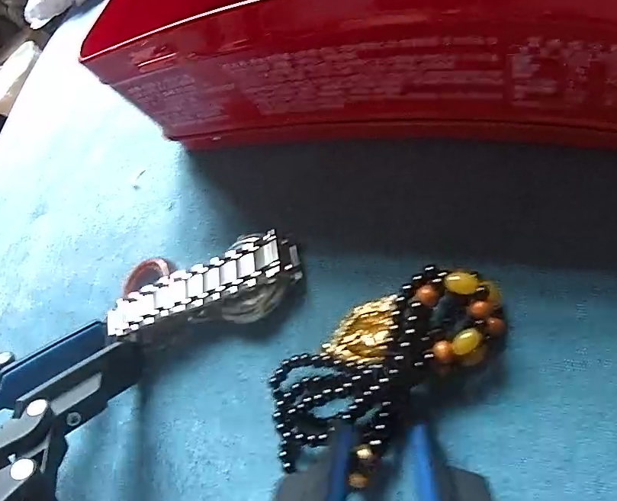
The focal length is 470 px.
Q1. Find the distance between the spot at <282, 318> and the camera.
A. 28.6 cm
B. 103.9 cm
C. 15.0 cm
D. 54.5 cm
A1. C. 15.0 cm

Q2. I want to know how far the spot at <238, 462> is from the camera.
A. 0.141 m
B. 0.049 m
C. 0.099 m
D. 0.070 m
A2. A. 0.141 m

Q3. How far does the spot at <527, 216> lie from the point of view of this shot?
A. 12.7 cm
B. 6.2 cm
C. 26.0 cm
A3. A. 12.7 cm

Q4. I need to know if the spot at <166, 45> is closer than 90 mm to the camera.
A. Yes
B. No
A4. B. No

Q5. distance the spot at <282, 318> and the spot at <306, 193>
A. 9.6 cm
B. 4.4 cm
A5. B. 4.4 cm

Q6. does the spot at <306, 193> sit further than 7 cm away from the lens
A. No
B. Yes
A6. B. Yes

